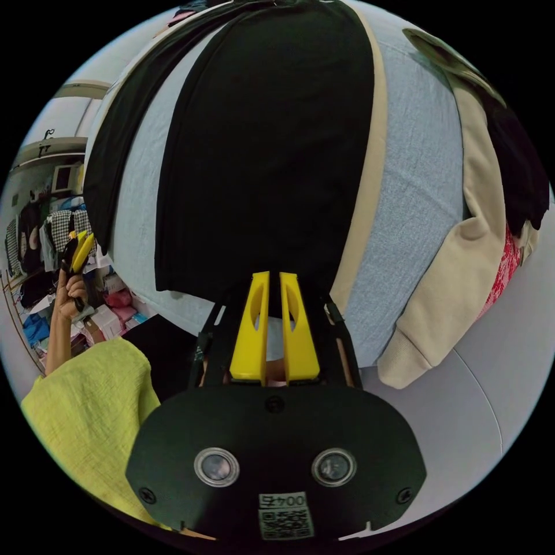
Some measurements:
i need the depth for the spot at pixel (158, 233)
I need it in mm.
around 142 mm
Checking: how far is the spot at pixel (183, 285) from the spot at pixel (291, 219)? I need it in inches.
around 5.5 in
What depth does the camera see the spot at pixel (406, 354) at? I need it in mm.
around 123 mm
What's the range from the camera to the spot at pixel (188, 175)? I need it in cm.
around 12.3 cm
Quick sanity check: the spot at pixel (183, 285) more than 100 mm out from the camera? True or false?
true
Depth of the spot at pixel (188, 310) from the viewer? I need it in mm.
around 185 mm
